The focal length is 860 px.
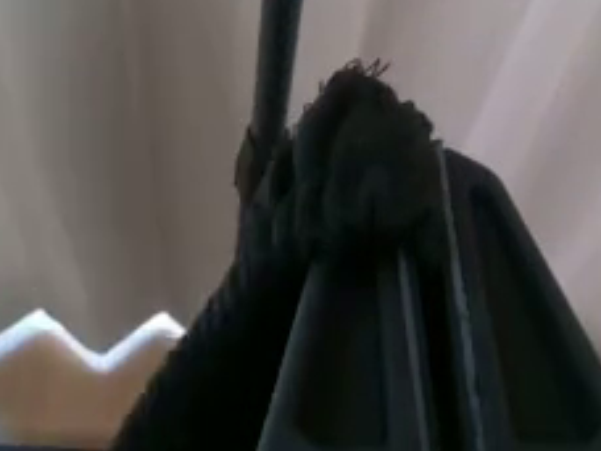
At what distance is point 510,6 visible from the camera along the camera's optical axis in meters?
0.704

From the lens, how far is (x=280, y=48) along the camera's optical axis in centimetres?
42.6

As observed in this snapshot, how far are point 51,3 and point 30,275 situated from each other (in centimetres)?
53.6

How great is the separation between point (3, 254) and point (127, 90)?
36.3cm

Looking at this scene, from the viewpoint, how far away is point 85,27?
0.792m

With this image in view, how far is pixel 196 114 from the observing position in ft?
2.870

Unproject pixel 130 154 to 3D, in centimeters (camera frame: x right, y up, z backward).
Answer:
(-18.6, 8.0, -97.5)

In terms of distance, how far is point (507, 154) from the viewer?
0.891 m

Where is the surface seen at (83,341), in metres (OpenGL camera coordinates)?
(-0.314, -0.169, -1.287)

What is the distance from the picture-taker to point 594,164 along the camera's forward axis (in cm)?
88.4

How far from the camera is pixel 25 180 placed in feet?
3.152

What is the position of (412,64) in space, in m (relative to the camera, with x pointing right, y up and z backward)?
(0.108, 0.151, -0.801)

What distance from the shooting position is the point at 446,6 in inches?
28.71

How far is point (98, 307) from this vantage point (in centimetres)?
118.5
